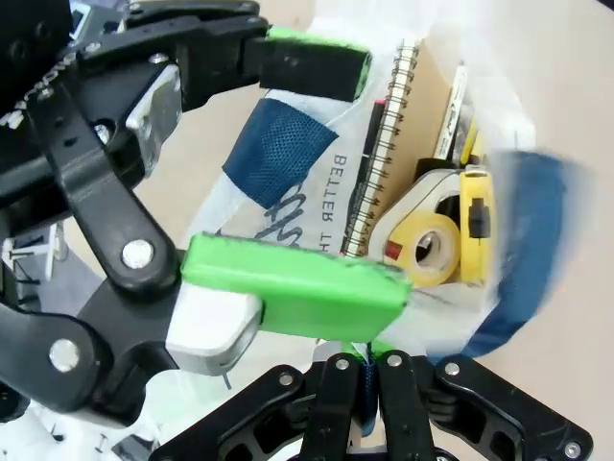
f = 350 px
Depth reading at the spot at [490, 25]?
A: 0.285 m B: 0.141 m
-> A: 0.285 m
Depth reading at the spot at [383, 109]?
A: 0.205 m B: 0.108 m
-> A: 0.205 m
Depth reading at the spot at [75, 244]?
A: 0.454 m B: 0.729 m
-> A: 0.454 m
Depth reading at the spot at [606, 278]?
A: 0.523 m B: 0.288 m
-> B: 0.288 m
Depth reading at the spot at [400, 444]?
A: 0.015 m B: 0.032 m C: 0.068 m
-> C: 0.068 m
